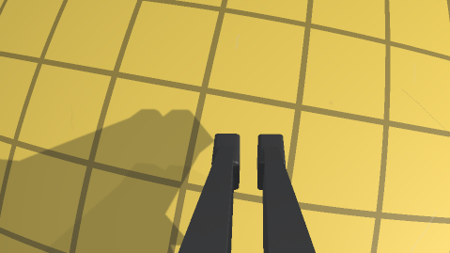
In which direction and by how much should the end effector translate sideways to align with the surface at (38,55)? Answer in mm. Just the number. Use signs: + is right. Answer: -140
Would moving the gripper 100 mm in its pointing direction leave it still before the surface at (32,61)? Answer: No
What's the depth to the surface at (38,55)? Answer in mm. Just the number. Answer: 205
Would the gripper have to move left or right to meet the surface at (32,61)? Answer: left
